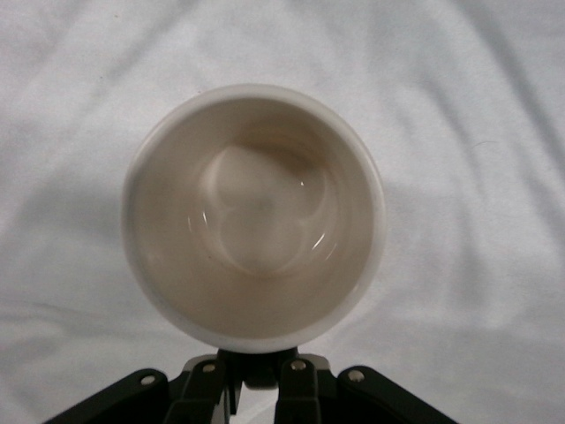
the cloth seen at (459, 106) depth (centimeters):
24.3
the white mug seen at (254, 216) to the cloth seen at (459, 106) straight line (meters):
0.168
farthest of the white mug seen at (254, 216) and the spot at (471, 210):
spot at (471, 210)
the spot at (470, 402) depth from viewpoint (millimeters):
252
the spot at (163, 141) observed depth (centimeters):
12.7
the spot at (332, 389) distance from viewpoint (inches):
4.4
